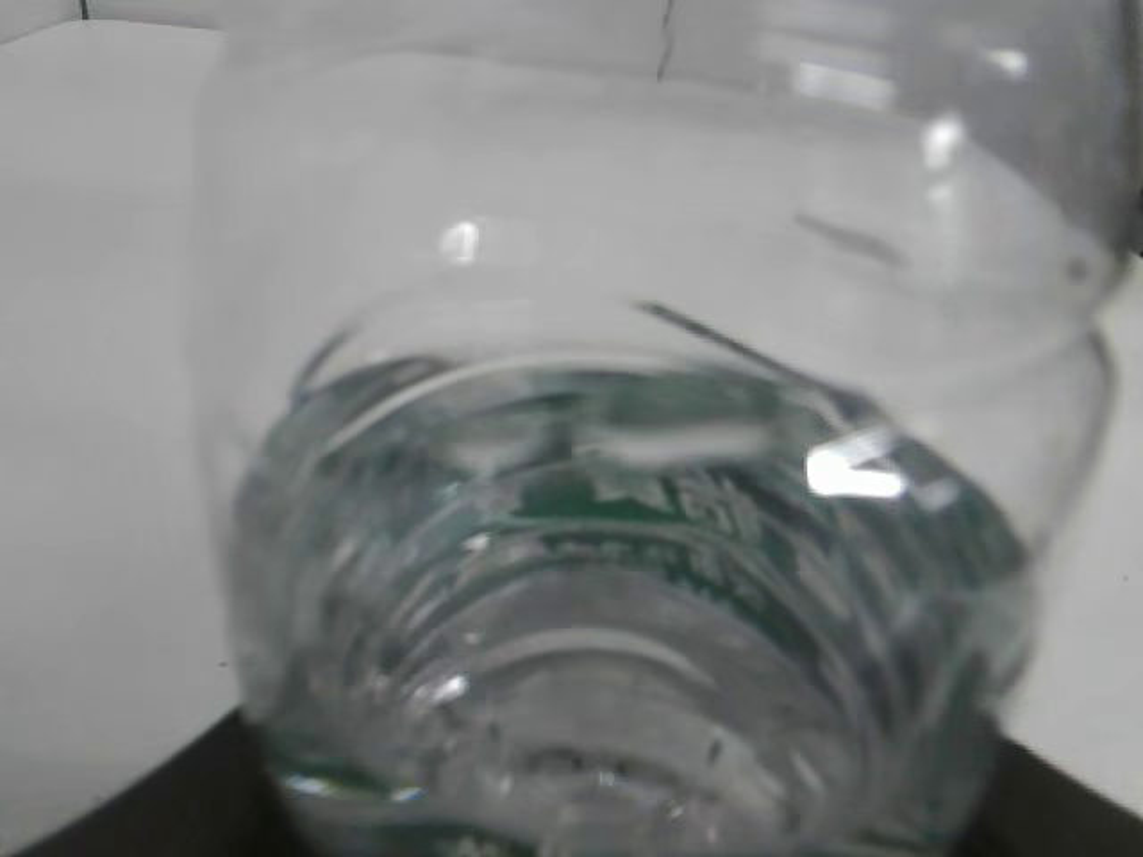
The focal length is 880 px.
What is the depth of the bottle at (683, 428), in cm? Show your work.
True size ≈ 26.9 cm
Endpoints: (202, 428), (1102, 428)
Size in the image = 1102 - 202 = 900 px
Distance = focal length × true size / size in the image = 880 × 26.9 / 900 = 26.3 cm
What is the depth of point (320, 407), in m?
0.250
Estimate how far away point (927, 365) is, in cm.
30.8
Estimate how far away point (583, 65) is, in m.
0.636
